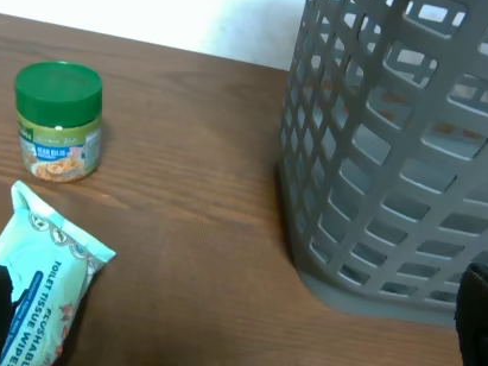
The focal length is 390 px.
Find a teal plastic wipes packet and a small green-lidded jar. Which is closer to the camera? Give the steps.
Teal plastic wipes packet: pixel (52, 257), depth ~ 22.4 cm
Small green-lidded jar: pixel (58, 86), depth ~ 29.7 cm
Comparison: 22.4 < 29.7
Closer to the camera: teal plastic wipes packet
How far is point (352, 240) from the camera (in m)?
0.23
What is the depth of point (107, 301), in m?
0.26
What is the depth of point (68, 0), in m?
0.57
